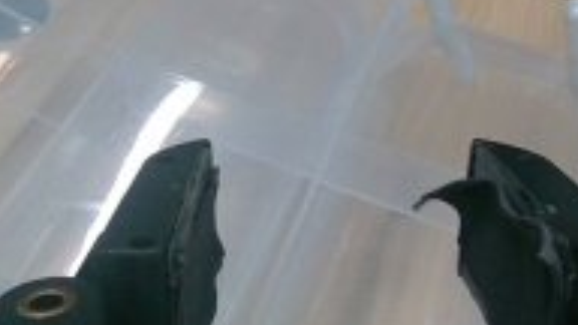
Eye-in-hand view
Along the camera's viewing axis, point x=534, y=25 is 46.0 centimeters out.
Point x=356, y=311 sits 32.3 centimeters from the camera.
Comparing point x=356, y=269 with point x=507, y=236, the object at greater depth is point x=356, y=269.
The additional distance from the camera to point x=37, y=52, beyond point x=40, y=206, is 6.2 centimeters.
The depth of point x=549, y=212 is 8.6 centimeters.
